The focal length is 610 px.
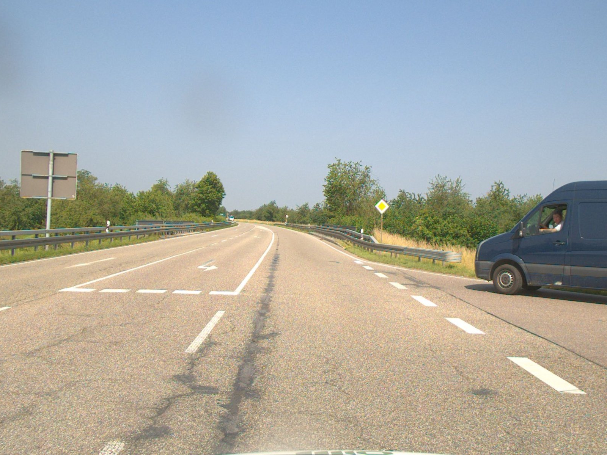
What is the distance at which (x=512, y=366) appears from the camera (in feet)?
21.1

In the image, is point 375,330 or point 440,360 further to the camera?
point 375,330

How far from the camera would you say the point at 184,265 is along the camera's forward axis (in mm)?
17760

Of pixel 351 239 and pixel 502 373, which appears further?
pixel 351 239

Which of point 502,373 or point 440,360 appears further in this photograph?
point 440,360

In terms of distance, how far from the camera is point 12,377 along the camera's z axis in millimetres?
5596

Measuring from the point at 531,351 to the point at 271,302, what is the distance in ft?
15.7

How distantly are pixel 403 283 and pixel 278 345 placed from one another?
24.4ft

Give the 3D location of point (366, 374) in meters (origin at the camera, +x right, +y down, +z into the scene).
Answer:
(0.61, 1.36, 5.91)

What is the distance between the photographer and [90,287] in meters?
12.2

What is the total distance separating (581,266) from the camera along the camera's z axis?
13.3 m

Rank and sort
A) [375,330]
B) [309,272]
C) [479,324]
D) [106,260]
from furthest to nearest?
[106,260] → [309,272] → [479,324] → [375,330]

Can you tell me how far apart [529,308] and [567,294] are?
322cm

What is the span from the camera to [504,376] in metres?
6.02

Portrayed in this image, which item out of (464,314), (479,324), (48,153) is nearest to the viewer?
(479,324)

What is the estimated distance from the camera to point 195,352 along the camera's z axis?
22.3ft

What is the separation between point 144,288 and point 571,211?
32.3 feet

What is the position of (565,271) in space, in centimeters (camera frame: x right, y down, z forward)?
(548, 88, 1273)

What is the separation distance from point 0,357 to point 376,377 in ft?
12.5

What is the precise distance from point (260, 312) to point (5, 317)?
363cm

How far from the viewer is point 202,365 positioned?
20.5 ft

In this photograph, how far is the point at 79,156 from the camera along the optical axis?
28.1 metres

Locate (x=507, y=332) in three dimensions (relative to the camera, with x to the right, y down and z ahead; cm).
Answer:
(281, 138, 840)
